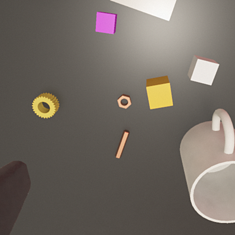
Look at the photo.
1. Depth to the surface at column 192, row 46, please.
0.297 meters from the camera.
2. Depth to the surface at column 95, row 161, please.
0.383 meters from the camera.
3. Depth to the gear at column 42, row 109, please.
0.347 meters from the camera.
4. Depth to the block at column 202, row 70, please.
0.282 meters from the camera.
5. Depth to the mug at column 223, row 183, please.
0.338 meters from the camera.
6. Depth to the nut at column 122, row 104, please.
0.333 meters from the camera.
